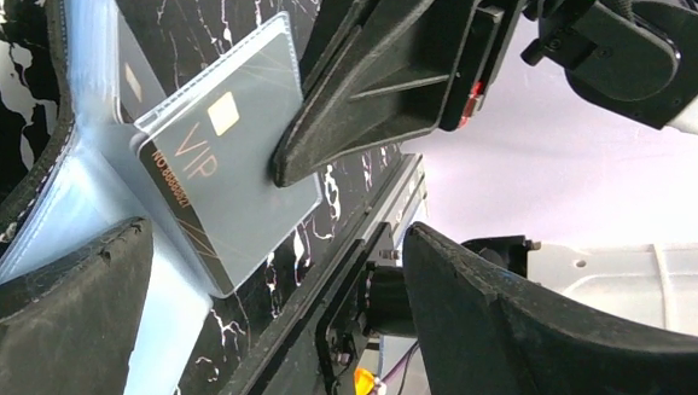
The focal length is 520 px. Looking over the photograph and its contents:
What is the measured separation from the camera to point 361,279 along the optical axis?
470mm

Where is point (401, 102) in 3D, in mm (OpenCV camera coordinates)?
(20, -38, 212)

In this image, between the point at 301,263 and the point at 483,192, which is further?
the point at 483,192

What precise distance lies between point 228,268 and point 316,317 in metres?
0.234

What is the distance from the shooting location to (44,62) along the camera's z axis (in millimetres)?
168

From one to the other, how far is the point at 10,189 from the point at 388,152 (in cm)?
46.5

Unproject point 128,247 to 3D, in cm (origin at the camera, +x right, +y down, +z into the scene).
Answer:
(-5.5, 1.2, 12.5)

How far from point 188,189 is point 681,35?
0.761 ft

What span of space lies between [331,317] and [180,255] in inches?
10.32

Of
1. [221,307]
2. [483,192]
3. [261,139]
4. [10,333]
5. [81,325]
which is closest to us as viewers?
[10,333]

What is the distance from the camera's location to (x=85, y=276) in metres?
0.097

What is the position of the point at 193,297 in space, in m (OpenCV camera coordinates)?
(-0.054, 0.035, 0.178)

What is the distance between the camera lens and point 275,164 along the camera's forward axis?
167mm

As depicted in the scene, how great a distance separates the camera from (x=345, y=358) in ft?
1.391

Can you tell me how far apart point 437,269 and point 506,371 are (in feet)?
0.121

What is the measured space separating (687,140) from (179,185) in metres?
0.646

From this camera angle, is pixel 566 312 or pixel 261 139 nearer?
pixel 566 312

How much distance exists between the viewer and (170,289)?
0.538ft

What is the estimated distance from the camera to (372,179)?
53.9 centimetres

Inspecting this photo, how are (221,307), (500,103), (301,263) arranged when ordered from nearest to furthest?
(221,307)
(301,263)
(500,103)

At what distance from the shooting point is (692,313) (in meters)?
0.369

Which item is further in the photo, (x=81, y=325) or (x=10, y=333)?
(x=81, y=325)

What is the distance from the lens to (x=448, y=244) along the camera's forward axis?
0.125 meters
